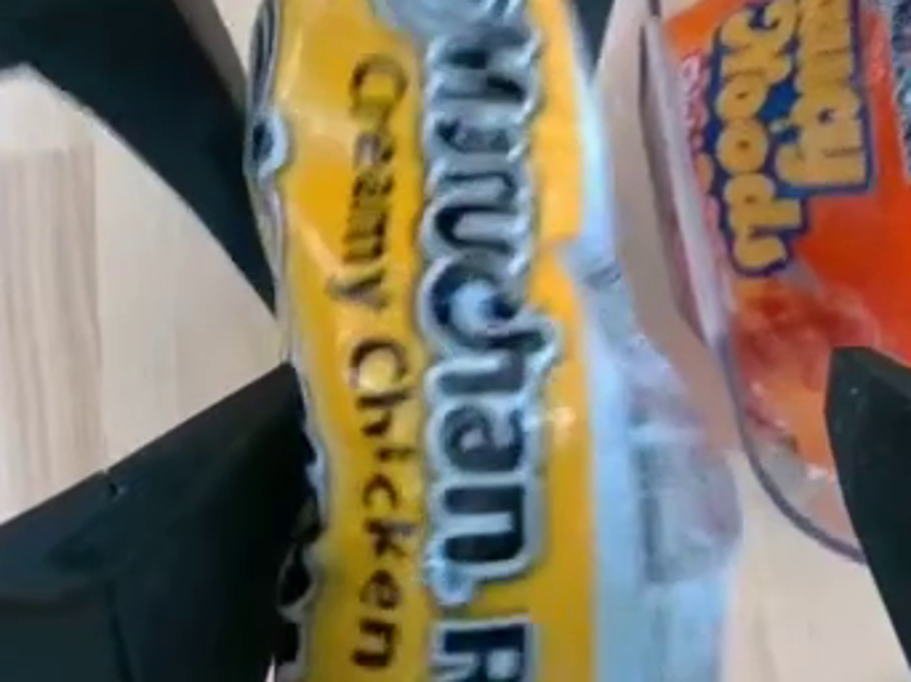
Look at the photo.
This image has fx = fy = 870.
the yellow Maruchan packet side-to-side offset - 0.9 cm left
